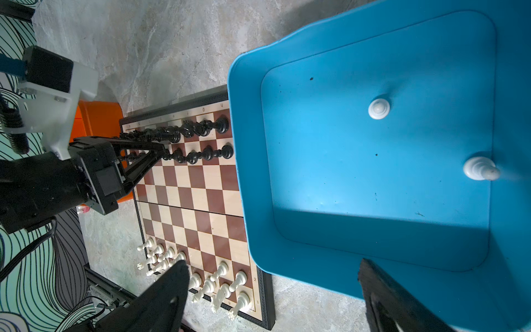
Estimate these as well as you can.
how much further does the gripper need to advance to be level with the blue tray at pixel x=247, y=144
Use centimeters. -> 10.9 centimeters
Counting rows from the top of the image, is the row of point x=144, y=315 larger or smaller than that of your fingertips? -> Larger
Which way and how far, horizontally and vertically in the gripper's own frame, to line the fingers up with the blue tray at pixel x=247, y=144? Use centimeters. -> Left 2.3 centimeters, up 2.1 centimeters
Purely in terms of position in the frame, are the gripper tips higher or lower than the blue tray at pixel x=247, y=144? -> Lower
